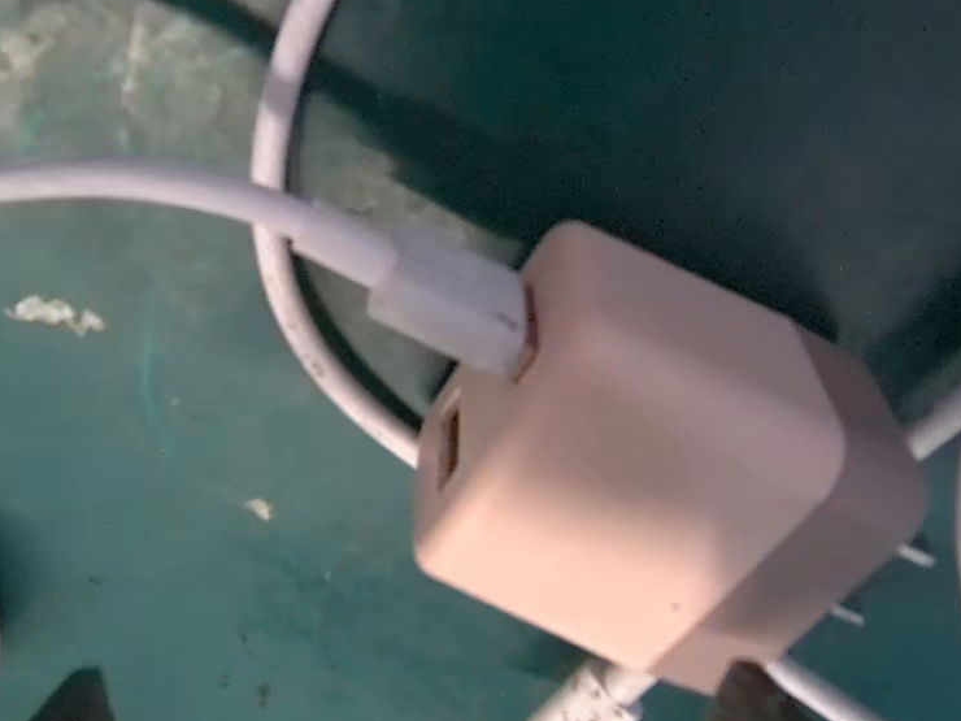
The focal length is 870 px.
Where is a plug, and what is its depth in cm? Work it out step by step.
Pixel: (674, 483)
Opposite edges: (585, 649), (754, 304)
Apparent span = √((754 − 585)² + (649 − 304)²) = 384 px
Physical span ≈ 4.2 cm
Distance from the camera = focal length × physical span / apparent span = 870 × 4.2 / 384 = 9.5 cm
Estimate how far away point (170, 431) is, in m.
0.134
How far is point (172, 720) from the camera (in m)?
0.168
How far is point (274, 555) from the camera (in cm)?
14.5
